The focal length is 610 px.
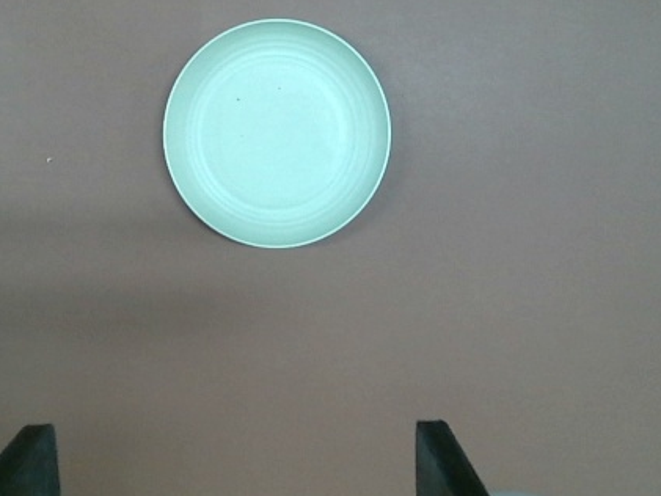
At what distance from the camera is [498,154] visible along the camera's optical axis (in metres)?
0.64

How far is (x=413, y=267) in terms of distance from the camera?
654mm

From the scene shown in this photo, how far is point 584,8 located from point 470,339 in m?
0.36

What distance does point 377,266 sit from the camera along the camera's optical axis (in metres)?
0.65

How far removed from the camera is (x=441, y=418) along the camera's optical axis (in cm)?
68.6

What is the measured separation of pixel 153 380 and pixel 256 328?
12.7cm

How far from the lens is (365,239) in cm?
64.4

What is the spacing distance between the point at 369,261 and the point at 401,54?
0.21 meters

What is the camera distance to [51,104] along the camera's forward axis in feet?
1.94

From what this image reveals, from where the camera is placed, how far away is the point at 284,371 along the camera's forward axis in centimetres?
66.2

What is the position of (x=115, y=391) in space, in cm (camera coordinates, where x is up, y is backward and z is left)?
(-15.6, -65.0, 23.4)

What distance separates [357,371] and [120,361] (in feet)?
0.84

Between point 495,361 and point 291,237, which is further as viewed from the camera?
point 495,361

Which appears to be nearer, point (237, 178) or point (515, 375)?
point (237, 178)

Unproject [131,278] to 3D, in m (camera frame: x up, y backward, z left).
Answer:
(-0.033, -0.630, 0.211)

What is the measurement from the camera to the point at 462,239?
2.141 ft

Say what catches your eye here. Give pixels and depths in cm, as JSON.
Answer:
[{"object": "green plate", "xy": [278, 132], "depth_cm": 61.3}]

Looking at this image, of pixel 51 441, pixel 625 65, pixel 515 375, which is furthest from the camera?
pixel 515 375
